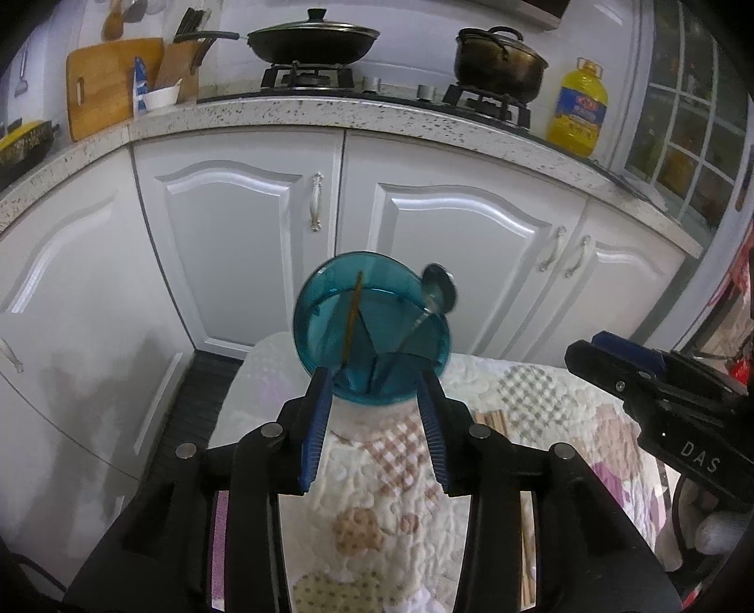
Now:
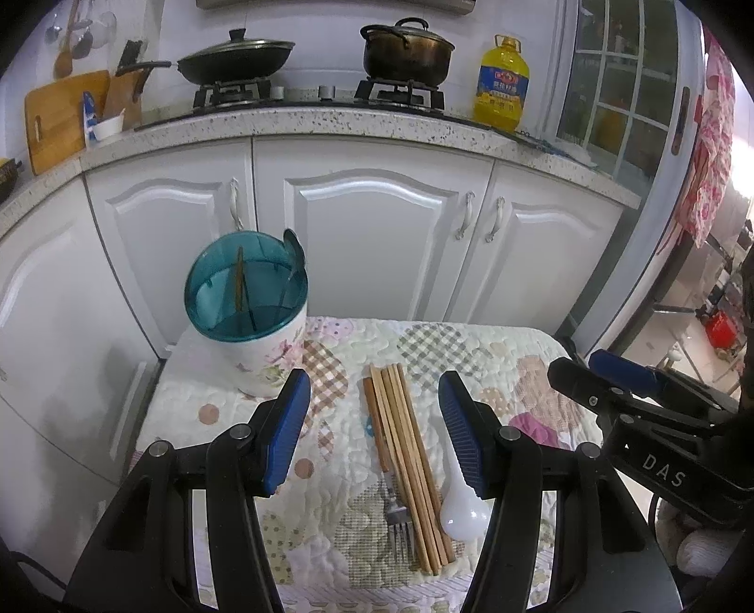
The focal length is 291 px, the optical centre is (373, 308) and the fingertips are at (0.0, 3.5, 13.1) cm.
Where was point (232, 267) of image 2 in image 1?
[345, 293]
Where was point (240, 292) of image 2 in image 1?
[352, 324]
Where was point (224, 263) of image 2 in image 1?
[336, 288]
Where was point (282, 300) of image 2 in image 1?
[406, 342]
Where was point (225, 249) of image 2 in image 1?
[341, 272]
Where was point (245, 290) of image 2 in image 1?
[358, 322]
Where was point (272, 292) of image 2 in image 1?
[392, 329]
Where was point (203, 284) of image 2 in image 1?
[312, 311]
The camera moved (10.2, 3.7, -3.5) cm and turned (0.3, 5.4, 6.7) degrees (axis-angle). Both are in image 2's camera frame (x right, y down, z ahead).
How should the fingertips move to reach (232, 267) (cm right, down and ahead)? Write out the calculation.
In image 1: (345, 293)
Lens distortion: too large to triangulate
Estimated depth ≈ 28.5 cm
Right of the camera ≈ -15.1 cm
Down from the camera ≈ -4.4 cm
Offset = (right, down, depth) − fingertips = (-15.1, -4.4, 28.5) − (0.0, 3.5, 13.1) = (-15.1, -7.9, 15.4) cm
Is that point where the fingertips would close? no
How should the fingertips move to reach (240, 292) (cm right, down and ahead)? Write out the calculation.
In image 1: (352, 324)
Lens distortion: too large to triangulate
Estimated depth ≈ 28.8 cm
Right of the camera ≈ -14.2 cm
Down from the camera ≈ -1.7 cm
Offset = (right, down, depth) − fingertips = (-14.2, -1.7, 28.8) − (0.0, 3.5, 13.1) = (-14.2, -5.2, 15.7) cm
Is that point where the fingertips would close? no
